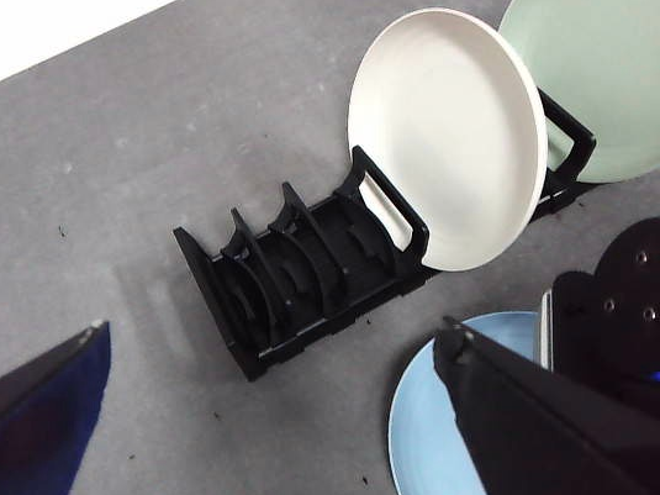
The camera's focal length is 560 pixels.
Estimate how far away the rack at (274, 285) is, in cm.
43.4
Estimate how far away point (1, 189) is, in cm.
63.4
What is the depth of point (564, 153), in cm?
49.4
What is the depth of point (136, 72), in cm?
70.1
